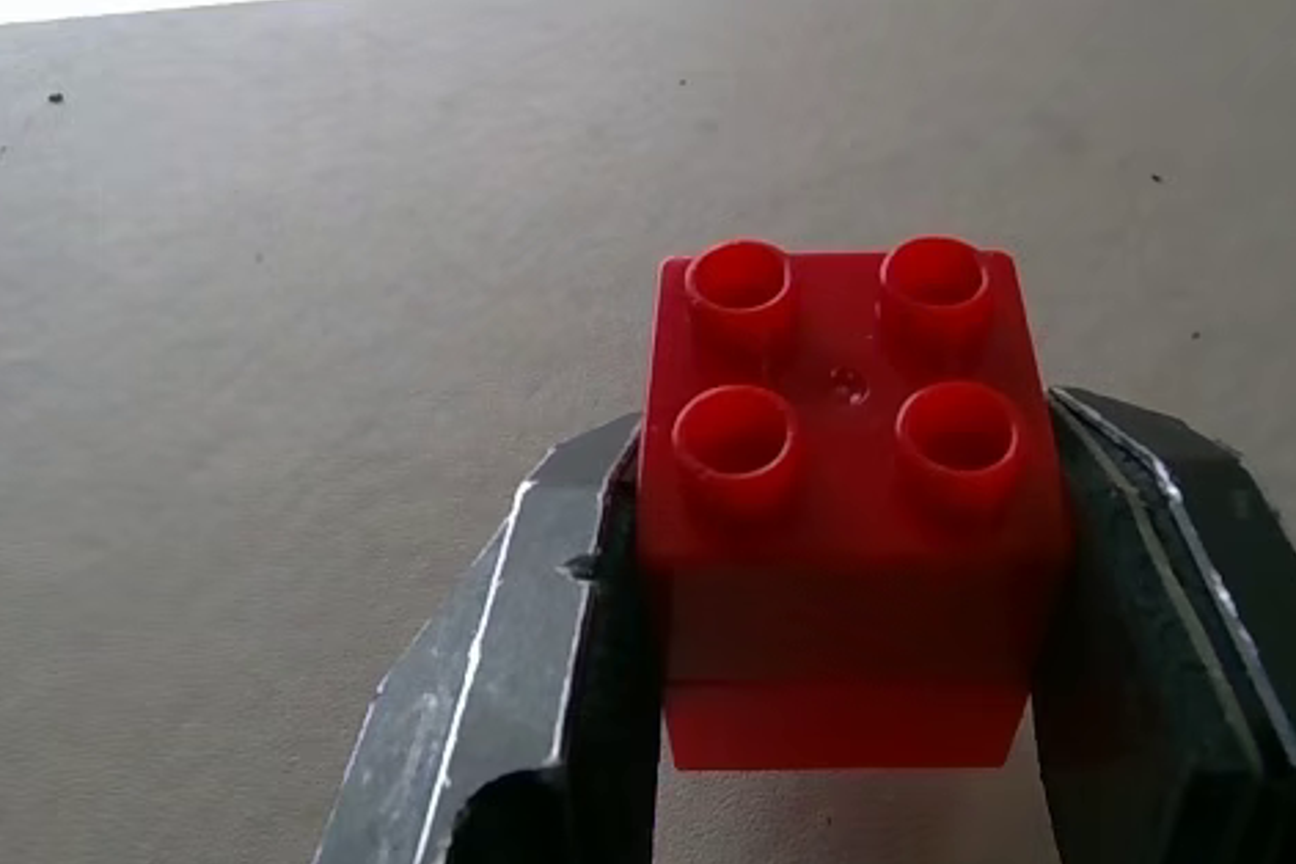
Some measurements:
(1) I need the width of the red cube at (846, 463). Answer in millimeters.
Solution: It's about 30 mm across.
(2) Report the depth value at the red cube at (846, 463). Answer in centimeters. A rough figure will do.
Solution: Roughly 8 cm.
